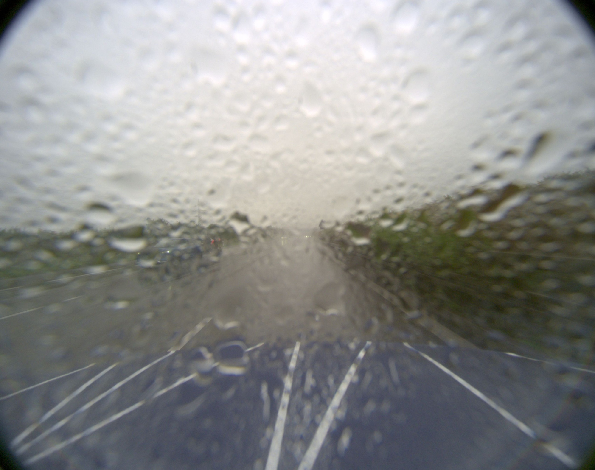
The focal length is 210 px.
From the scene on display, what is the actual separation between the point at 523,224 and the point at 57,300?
11.3 metres

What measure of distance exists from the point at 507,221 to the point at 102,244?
2757 centimetres

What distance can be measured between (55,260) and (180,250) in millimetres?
10850

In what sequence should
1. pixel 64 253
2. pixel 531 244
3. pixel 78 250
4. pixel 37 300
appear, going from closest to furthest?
pixel 531 244, pixel 37 300, pixel 64 253, pixel 78 250

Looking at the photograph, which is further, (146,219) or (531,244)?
(146,219)

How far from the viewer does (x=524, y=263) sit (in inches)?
119

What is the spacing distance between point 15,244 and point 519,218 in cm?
2432

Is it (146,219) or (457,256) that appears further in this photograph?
(146,219)

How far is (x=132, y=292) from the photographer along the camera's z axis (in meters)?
6.64

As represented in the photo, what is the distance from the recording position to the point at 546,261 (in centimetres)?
292

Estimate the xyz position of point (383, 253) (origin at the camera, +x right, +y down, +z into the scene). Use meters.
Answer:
(2.83, 0.52, 7.01)

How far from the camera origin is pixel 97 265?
14.4m

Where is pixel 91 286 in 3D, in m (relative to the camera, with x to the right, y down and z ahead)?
(-7.71, 1.83, 7.76)

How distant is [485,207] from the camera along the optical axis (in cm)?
377

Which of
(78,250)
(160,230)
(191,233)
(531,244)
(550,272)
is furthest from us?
(191,233)

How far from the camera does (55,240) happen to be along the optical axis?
1628cm

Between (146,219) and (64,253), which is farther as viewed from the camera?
(146,219)

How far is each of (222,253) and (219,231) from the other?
34.1 meters

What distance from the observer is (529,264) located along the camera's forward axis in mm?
3492

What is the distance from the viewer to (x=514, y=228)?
3.50 m

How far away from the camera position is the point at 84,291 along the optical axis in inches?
281

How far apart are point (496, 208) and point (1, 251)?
24011 mm

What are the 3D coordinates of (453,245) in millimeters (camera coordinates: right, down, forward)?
(3039, 166, 4102)
